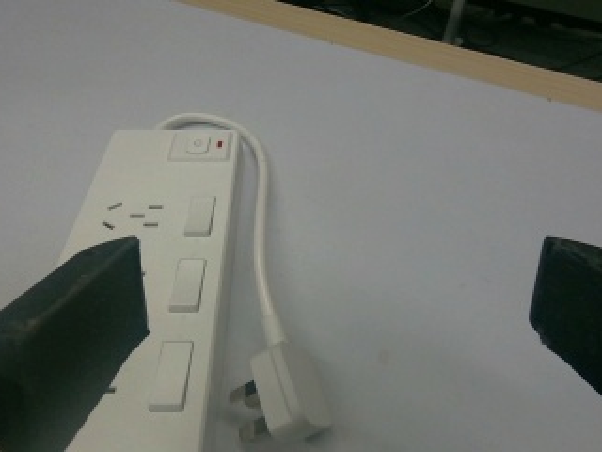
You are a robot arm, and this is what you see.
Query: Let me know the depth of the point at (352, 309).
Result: 8.7 in
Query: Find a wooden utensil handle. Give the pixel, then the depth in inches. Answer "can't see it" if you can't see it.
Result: can't see it
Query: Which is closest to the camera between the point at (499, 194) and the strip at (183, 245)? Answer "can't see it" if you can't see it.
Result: The strip at (183, 245)
